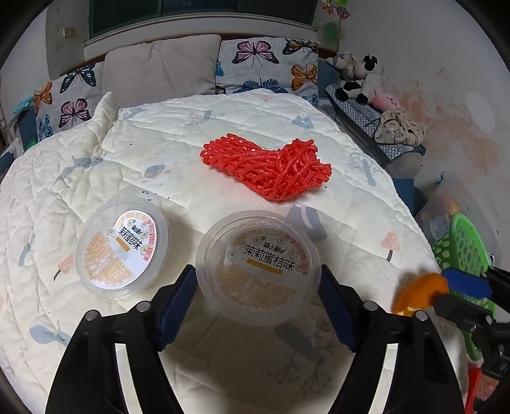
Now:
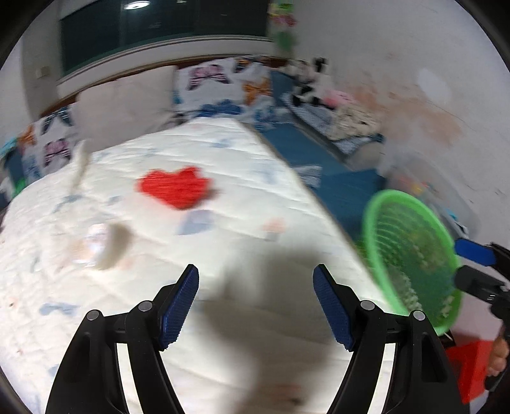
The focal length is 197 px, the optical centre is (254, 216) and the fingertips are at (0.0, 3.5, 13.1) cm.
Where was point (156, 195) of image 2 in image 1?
[239, 174]
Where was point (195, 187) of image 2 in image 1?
[316, 175]
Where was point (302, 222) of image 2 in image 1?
[410, 240]
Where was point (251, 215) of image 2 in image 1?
[364, 223]
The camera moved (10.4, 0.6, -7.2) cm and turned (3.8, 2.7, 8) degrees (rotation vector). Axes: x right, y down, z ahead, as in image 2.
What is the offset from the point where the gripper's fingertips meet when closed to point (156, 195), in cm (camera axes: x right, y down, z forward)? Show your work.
Same point in image 1: (239, 174)
Lens distortion: too large to triangulate
Depth ≈ 22.1 cm
Right of the camera ≈ -12.0 cm
Down from the camera ≈ -2.7 cm
From the fingertips = (right, down, depth) - fingertips = (-12.0, -2.7, 22.1) - (0.0, 3.5, 13.1) = (-12.0, -6.2, 9.0) cm
Between the fingers? no
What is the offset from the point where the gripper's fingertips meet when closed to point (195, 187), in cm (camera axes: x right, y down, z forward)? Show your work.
Same point in image 1: (316, 175)
Lens distortion: small
Corrected for the turn = (316, 175) rotated by (-3.8, -2.7, -8) degrees = (300, 182)
Shift in x = 300 - 195 = 105 px
Pixels from centre = 300 - 254 = 46 px
Depth = (focal length * move right - pixels from centre * move ahead) / shift = (197 * 10.4 - 46 * (-7.2)) / 105 = (2048.8 - (-331.2)) / 105 = 2380 / 105 = 22.7 cm
Right of the camera ≈ -7.1 cm
Down from the camera ≈ -3.5 cm
From the fingertips = (right, down, depth) - fingertips = (-7.1, -3.5, 22.7) - (0.0, 3.5, 13.1) = (-7.1, -7.0, 9.6) cm
Between the fingers? no
